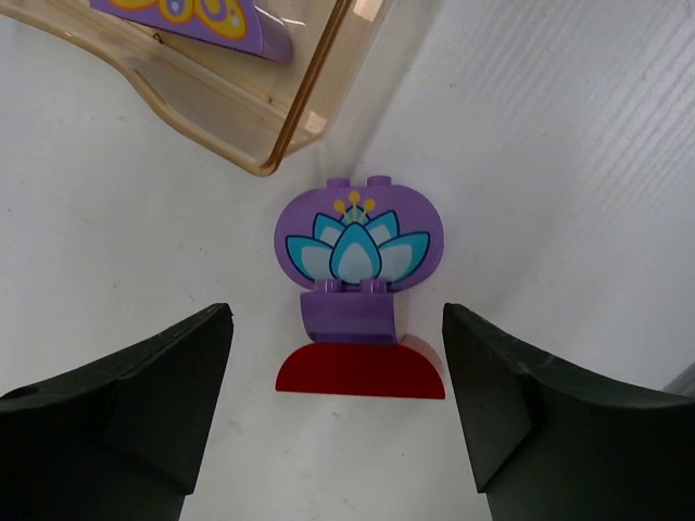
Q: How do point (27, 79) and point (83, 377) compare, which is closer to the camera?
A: The nearer one is point (83, 377).
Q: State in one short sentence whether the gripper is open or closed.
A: The gripper is open.
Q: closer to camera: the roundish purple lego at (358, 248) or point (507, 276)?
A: The roundish purple lego at (358, 248) is closer.
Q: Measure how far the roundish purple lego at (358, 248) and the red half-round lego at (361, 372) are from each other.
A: The distance is about 4.6 cm.
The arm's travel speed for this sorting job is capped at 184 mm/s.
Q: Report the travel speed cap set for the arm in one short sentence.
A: The arm's travel speed is capped at 184 mm/s.
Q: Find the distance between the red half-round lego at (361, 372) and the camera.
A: Roughly 15.6 cm from the viewpoint.
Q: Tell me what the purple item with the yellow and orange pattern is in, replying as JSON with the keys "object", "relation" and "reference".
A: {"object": "purple item with yellow and orange pattern", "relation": "in", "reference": "translucent amber plastic container"}
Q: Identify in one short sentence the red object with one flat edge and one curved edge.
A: It is a half-round toy building block.
